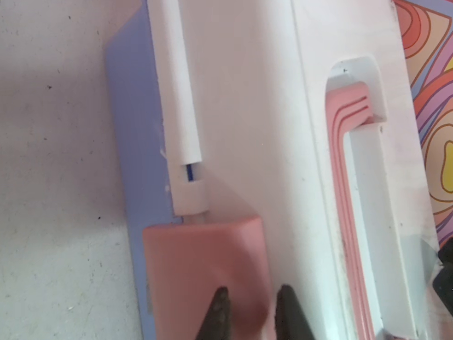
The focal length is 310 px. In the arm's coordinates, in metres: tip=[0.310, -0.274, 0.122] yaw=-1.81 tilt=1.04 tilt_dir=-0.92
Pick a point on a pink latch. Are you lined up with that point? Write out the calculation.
Pink latch: at (204, 257)
Spot straight below the gripper: (250, 310)
Offset right in the picture ~ -0.006 m
Offset up in the picture ~ 0.013 m
Picture right, in the arm's axes = (cos(yaw), sin(yaw)) = (cos(-1.81), sin(-1.81)) = (-0.237, -0.972)
Picture up, in the arm's axes = (-sin(yaw), cos(yaw)) = (0.972, -0.237)
Move = offset right * picture right + offset up * picture up = -0.006 * (-0.237, -0.972) + 0.013 * (0.972, -0.237) = (0.014, 0.003) m
New position = tip + move = (0.310, -0.274) + (0.014, 0.003) = (0.324, -0.271) m
Distance to move = sqrt(0.014**2 + 0.003**2) = 0.014 m
Lined up (within 0.02 m)? 0.014 < 0.02, so yes
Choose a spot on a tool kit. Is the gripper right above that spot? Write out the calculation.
Tool kit: at (261, 75)
Spot straight below the gripper: (250, 310)
Offset right in the picture ~ -0.004 m
Offset up in the picture ~ 0.068 m
Picture right, in the arm's axes = (cos(yaw), sin(yaw)) = (cos(-1.81), sin(-1.81)) = (-0.237, -0.972)
Picture up, in the arm's axes = (-sin(yaw), cos(yaw)) = (0.972, -0.237)
Move = offset right * picture right + offset up * picture up = -0.004 * (-0.237, -0.972) + 0.068 * (0.972, -0.237) = (0.067, -0.012) m
New position = tip + move = (0.310, -0.274) + (0.067, -0.012) = (0.377, -0.286) m
Distance to move = sqrt(0.067**2 + (-0.012)**2) = 0.068 m
Lined up (within 0.02 m)? 0.068 >= 0.02, so no
